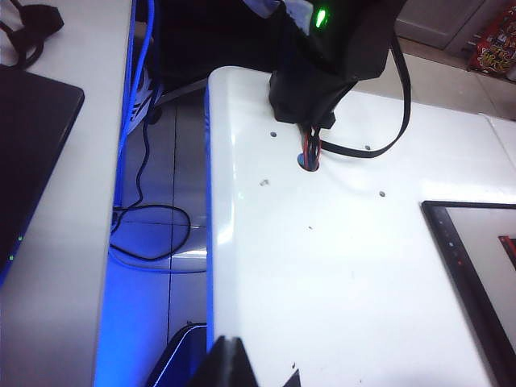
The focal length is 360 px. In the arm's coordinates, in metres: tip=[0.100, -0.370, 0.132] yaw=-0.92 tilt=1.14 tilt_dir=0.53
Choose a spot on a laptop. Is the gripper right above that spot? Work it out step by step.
Laptop: pixel (33, 153)
Spot straight below the gripper: below the image
Offset right in the image ~ -0.086 m
Offset up in the image ~ 0.084 m
Image right, in the arm's axes = (cos(yaw), sin(yaw)) = (cos(-0.92), sin(-0.92)) = (0.606, -0.796)
Image up, in the arm's axes = (-sin(yaw), cos(yaw)) = (0.796, 0.606)
Move = offset right * image right + offset up * image up = -0.086 * (0.606, -0.796) + 0.084 * (0.796, 0.606) = (0.015, 0.119) m
Target = tip + move = (0.100, -0.370) + (0.015, 0.119) = (0.115, -0.251) m
Length of the move = sqrt(0.015**2 + 0.119**2) = 0.120 m
Lined up (within 0.02 m)? 0.120 >= 0.02, so no
